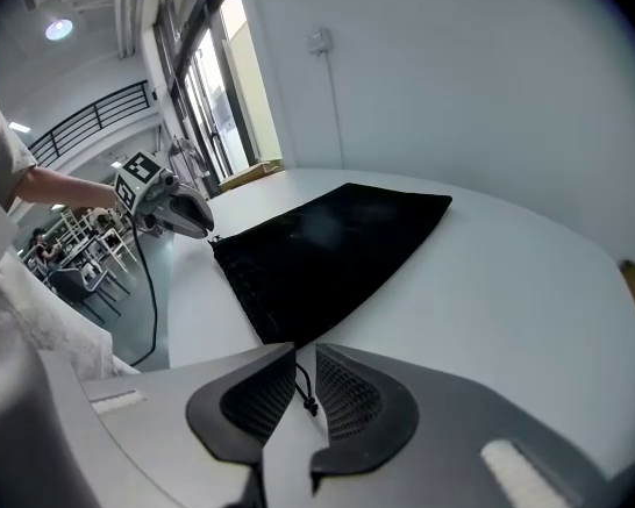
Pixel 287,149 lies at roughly 33.1 in from the camera.
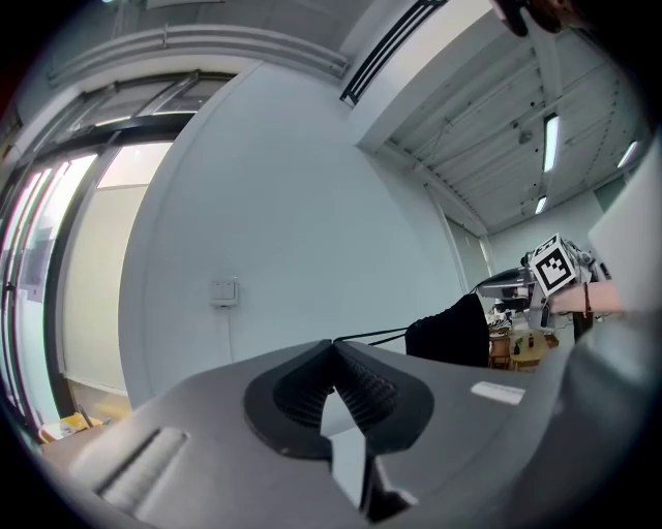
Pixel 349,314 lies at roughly 24.8 in from the camera.
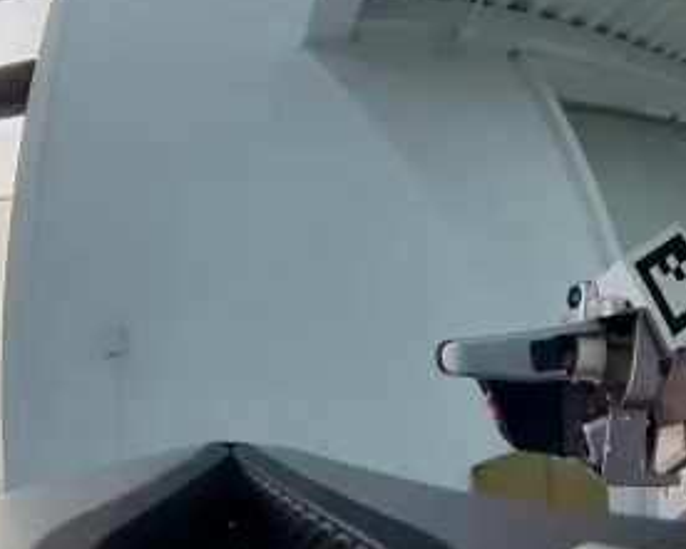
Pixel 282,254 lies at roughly 46.8 in from the camera.
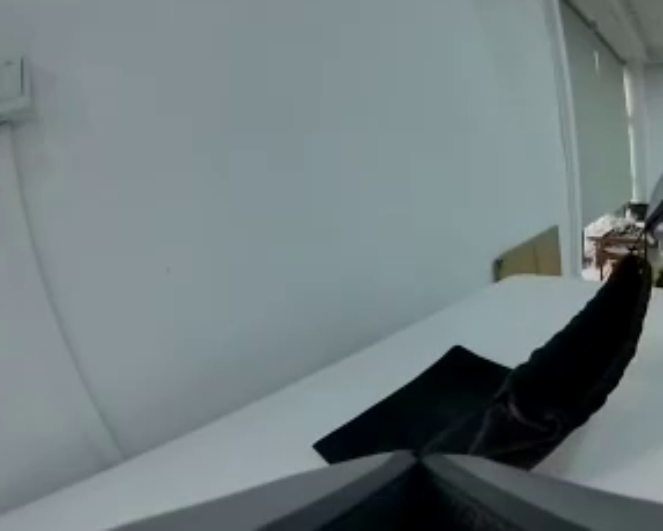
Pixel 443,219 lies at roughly 34.8 in from the camera.
